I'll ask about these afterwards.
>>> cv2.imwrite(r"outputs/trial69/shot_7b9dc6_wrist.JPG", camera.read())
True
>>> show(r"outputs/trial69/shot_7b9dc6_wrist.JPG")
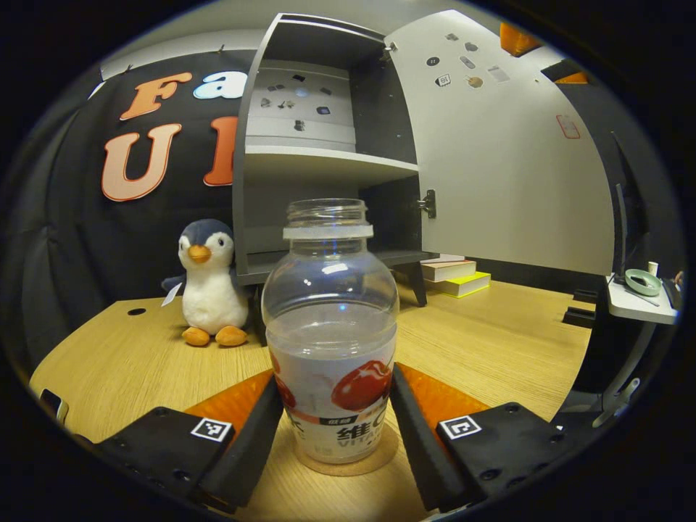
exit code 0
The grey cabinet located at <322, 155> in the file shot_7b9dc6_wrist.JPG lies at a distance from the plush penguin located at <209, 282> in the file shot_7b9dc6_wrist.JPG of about 29.9 centimeters.
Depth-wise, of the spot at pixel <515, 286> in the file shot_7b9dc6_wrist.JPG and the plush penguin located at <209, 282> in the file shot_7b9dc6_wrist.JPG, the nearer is the plush penguin located at <209, 282> in the file shot_7b9dc6_wrist.JPG.
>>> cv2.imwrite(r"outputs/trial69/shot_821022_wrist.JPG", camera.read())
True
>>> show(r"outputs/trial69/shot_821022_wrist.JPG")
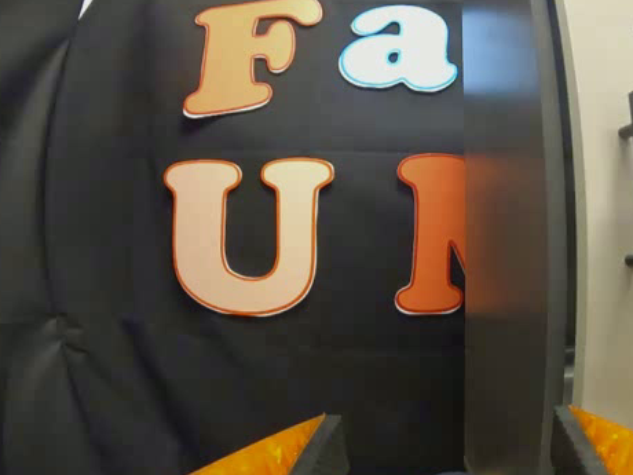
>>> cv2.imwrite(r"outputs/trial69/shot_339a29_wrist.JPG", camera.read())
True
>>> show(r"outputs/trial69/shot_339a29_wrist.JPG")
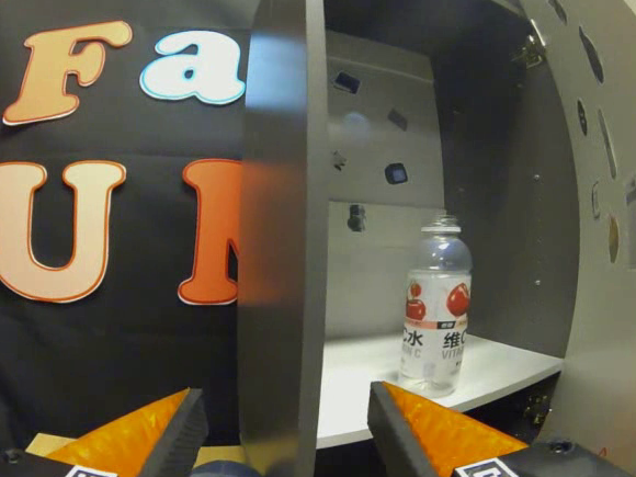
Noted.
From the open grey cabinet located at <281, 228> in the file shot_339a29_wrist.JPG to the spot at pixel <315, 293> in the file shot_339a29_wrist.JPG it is 8.4 centimeters.
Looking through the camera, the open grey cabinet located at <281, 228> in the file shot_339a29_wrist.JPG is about 28.0 centimeters away.
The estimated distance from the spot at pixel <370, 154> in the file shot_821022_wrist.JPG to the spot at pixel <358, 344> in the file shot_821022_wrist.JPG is 38.3 centimeters.
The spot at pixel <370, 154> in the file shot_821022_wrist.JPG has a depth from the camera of 76.8 centimeters.
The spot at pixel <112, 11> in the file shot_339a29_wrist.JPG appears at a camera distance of 58.6 centimeters.
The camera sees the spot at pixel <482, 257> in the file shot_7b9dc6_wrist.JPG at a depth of 34.4 centimeters.
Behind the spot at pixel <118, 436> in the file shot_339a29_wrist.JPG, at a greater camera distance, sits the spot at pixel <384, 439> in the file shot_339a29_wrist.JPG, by 2.5 centimeters.
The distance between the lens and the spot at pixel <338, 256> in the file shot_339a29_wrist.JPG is 56.7 centimeters.
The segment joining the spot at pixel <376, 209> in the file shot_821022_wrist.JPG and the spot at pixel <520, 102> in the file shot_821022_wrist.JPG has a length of 42.7 centimeters.
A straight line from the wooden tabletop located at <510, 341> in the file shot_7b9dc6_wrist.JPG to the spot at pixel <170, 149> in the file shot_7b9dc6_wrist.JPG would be 106.2 centimeters long.
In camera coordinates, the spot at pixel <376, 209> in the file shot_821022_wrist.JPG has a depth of 75.4 centimeters.
